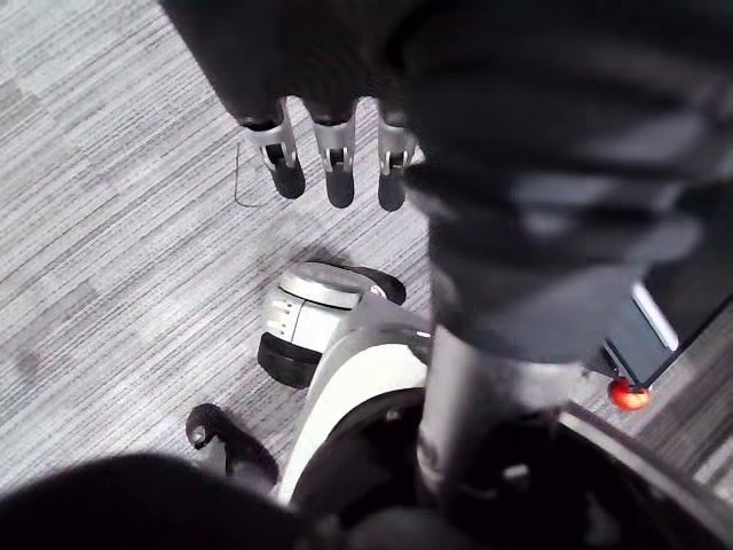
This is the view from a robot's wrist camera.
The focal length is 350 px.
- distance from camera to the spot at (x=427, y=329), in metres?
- 0.237 m.
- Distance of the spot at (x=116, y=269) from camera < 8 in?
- No.
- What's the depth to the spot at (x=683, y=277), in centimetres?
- 55.3 cm.
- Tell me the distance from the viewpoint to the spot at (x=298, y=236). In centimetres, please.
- 57.1 cm.
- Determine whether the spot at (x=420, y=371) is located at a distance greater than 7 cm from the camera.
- Yes.
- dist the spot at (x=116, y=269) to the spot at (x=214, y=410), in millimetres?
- 266 mm.
